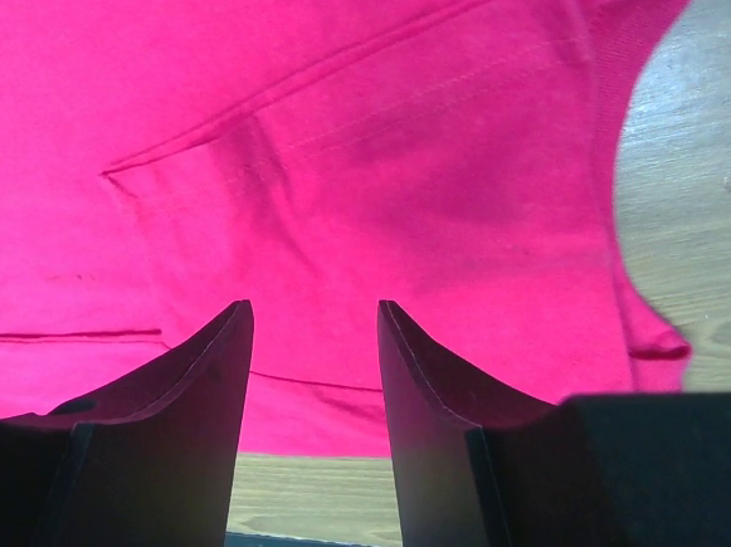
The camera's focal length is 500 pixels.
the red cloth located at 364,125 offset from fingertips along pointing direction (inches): 2.6
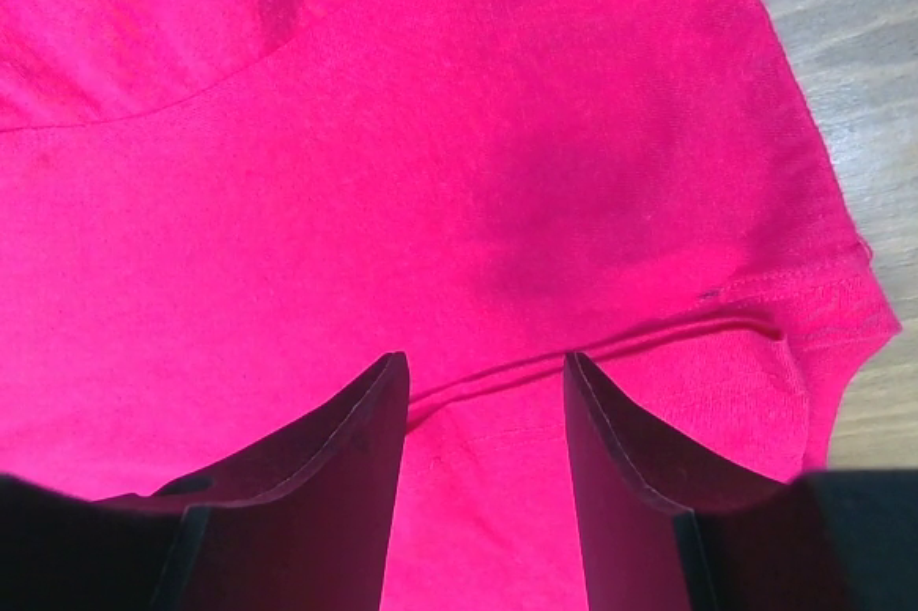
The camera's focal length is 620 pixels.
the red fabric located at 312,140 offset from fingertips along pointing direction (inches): 2.4
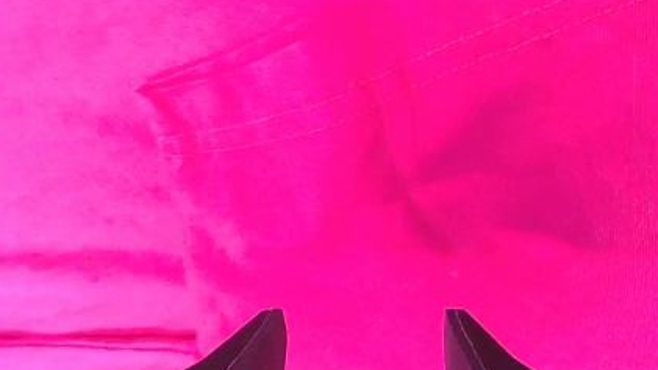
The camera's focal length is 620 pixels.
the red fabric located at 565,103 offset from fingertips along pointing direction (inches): 1.8
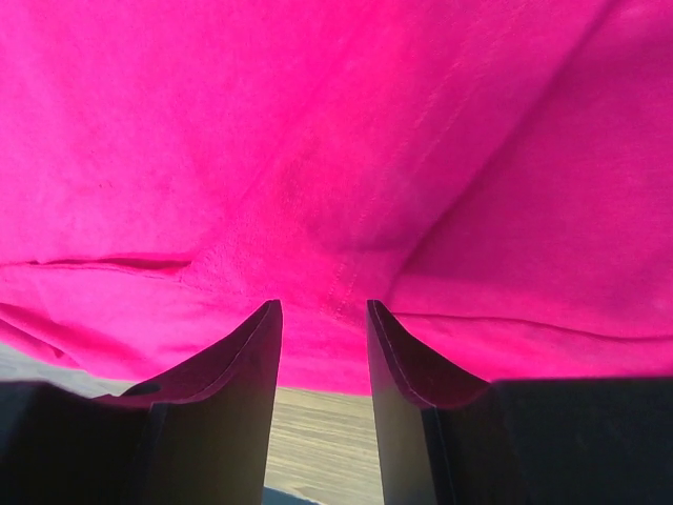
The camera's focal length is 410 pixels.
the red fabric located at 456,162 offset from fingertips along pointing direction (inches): 0.7
